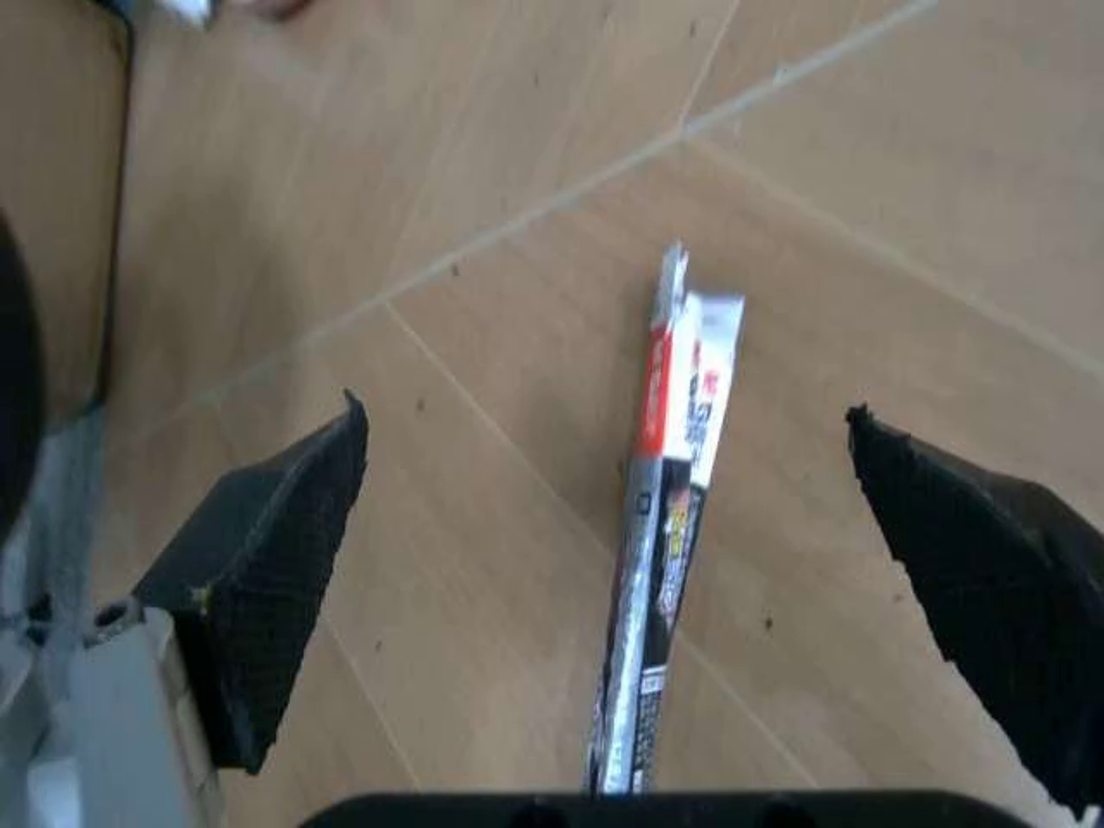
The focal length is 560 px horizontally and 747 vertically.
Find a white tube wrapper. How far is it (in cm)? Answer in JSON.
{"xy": [664, 518], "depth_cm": 22.4}
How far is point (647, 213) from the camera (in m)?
0.268
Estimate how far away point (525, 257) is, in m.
0.302
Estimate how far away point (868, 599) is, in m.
0.208
